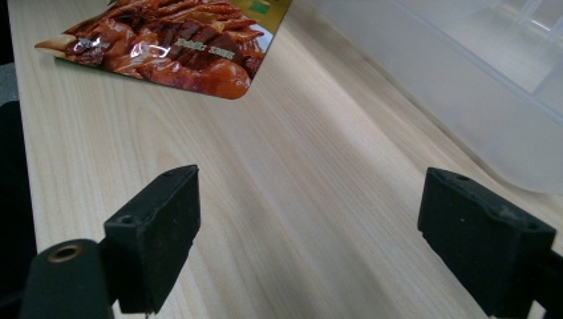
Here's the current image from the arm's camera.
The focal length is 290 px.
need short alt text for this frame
Gripper over a table with a snack packet and plastic bin
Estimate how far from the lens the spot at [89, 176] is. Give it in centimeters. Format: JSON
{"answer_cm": 16.0}
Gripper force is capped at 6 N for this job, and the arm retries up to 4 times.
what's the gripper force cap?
6 N
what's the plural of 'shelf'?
shelves
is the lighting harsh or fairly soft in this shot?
fairly soft, a bit dim
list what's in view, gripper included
food packet, clear plastic bin, wooden tabletop, black gripper fingers
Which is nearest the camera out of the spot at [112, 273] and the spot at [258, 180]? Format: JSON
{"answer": "spot at [112, 273]"}
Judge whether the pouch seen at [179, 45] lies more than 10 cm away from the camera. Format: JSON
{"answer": true}
